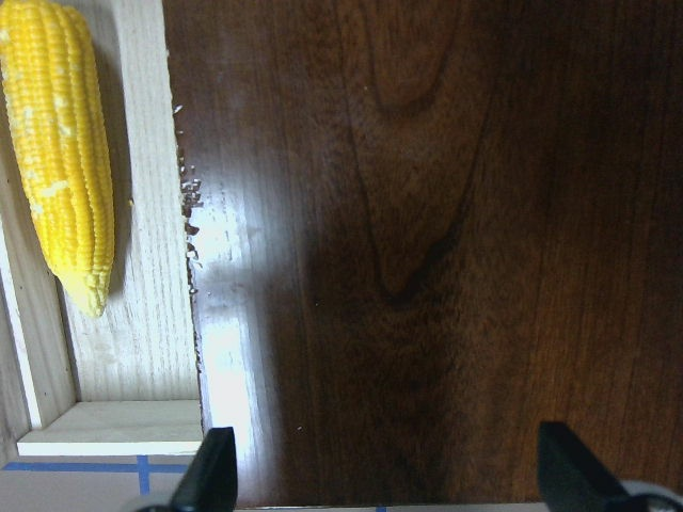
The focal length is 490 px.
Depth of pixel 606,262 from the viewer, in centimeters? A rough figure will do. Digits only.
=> 24
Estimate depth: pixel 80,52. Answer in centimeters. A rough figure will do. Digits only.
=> 27
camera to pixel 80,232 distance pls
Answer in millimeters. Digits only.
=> 284
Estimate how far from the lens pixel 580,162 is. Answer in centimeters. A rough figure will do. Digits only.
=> 23
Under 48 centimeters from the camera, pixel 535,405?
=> Yes.
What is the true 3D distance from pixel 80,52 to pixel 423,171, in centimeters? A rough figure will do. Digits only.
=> 20
